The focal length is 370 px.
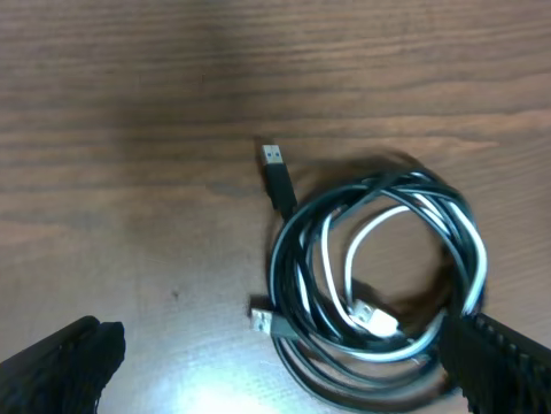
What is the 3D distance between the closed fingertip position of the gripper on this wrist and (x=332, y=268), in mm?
144

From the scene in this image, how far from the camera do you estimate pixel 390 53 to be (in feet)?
0.839

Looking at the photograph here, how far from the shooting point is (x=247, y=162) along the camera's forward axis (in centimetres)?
23.0

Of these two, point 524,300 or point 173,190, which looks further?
point 524,300

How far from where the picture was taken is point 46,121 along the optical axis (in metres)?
0.210

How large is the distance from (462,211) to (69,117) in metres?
0.243

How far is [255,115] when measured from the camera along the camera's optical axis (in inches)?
9.18

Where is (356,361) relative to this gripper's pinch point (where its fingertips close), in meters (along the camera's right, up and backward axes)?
(0.050, -0.063, -0.137)

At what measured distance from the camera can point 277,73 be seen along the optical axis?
0.782 feet

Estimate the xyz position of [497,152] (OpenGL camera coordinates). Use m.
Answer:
(0.161, 0.040, -0.266)

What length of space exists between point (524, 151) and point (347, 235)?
15.3cm

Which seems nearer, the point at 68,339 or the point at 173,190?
the point at 68,339

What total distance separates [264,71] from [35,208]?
0.155 m

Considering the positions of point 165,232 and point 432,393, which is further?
point 432,393

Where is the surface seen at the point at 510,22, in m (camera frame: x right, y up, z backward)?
(0.179, 0.141, -0.278)

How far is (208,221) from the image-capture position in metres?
0.222

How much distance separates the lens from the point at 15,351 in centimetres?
19.7

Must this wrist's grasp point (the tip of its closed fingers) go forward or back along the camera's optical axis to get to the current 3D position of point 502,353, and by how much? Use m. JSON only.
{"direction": "back", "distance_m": 0.021}

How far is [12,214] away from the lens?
203mm

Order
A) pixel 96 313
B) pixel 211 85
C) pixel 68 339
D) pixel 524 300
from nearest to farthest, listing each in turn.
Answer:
pixel 68 339 < pixel 96 313 < pixel 211 85 < pixel 524 300

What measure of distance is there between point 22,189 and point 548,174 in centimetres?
35.0

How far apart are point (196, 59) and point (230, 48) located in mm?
22

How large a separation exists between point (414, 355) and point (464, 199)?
103mm

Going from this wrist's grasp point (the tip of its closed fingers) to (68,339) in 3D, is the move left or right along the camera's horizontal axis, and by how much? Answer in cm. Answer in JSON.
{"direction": "left", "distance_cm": 4.5}

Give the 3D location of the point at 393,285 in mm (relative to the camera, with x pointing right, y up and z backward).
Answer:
(77, -51, -241)

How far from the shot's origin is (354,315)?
0.217 metres

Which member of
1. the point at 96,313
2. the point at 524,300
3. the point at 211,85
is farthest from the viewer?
the point at 524,300
